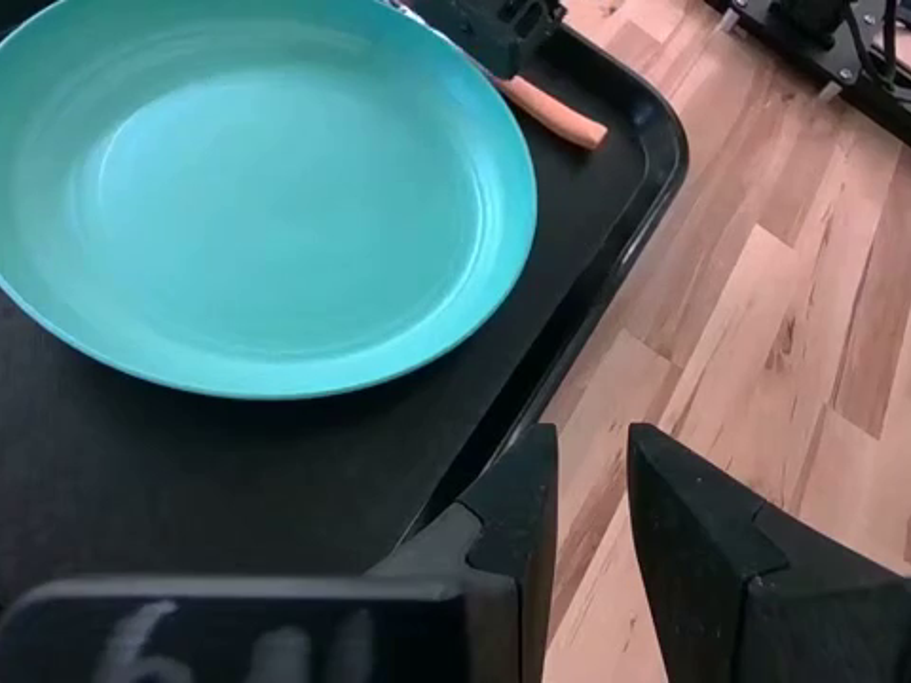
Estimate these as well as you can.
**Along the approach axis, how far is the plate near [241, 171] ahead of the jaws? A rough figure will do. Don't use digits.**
twenty-three centimetres

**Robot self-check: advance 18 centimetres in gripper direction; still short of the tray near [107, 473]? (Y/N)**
N

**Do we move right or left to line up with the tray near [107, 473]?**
left

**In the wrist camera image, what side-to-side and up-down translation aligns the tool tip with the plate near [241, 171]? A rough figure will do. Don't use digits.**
left seventeen centimetres, then up three centimetres

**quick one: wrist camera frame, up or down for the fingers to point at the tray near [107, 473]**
down

